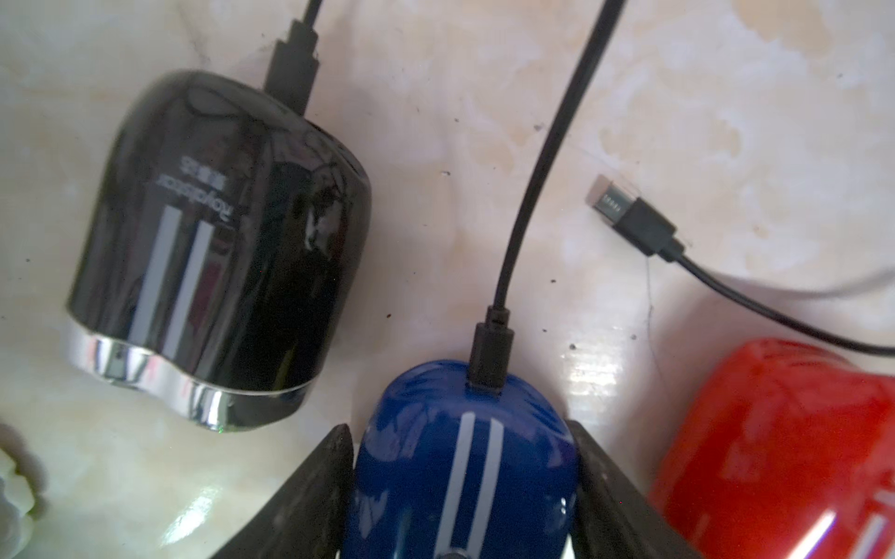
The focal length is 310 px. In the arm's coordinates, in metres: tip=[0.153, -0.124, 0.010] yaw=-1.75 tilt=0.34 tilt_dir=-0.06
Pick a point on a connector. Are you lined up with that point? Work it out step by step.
Connector: pixel (626, 210)
Going straight down, the gripper lands at: (450, 446)
Error right in the picture ≈ 0.047 m
Error up in the picture ≈ 0.065 m
Picture right, in the arm's axes = (cos(yaw), sin(yaw)) = (cos(-1.75), sin(-1.75)) = (-0.178, -0.984)
Picture up, in the arm's axes = (-sin(yaw), cos(yaw)) = (0.984, -0.178)
Move = error right × picture right + error up × picture up = 0.047 × (-0.178, -0.984) + 0.065 × (0.984, -0.178) = (0.056, -0.058) m
Goal = tip + move = (0.153, -0.124) + (0.056, -0.058) = (0.209, -0.182) m
Length of the move = √(0.056² + (-0.058)²) = 0.081 m
Lined up (within 0.02 m)? 0.081 ≥ 0.02, so no
